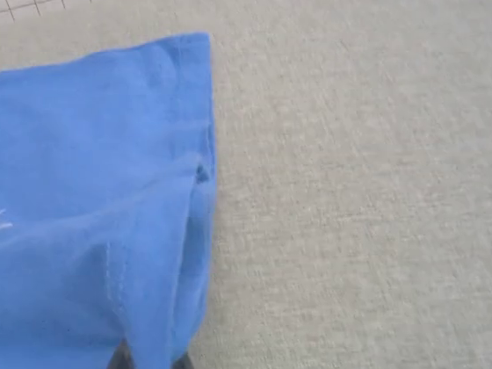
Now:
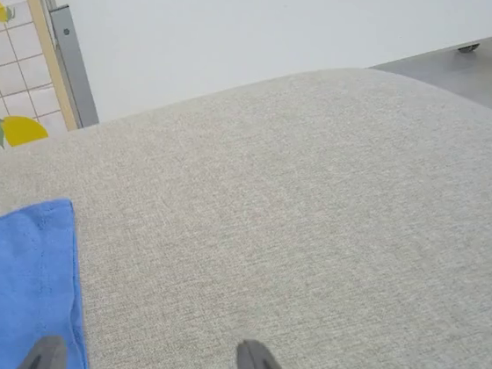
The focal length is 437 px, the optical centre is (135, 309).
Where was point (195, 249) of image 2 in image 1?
[360, 174]
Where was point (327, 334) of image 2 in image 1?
out of view
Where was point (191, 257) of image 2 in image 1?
[355, 184]
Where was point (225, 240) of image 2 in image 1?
[397, 167]
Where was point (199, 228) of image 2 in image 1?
[367, 147]
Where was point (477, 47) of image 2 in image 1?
out of view
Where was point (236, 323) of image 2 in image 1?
[403, 275]
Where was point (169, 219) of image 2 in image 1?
[330, 128]
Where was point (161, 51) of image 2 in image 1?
out of view
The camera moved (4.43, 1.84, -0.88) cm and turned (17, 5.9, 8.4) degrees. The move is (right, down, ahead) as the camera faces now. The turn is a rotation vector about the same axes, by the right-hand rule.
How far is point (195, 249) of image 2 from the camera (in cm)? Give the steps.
Match in image 1: (360, 174)
Lens distortion: small
Without the rotation = (360, 174) rotated by (-17, -5.9, -8.4) degrees = (285, 285)
Parallax in x = 285 - 195 = 90 px
Pixels from centre = 285 - 135 = 150 px
Depth = (focal length · move right - pixels from centre · move ahead) / parallax = (437 · 4.43 - 150 · (-0.88)) / 90 = (1935.91 - (-132)) / 90 = 2067.91 / 90 = 23.0 cm
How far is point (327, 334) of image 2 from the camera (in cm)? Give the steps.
Match in image 1: out of view, so can't triangulate
Depth by eye ≈ 17.7 cm
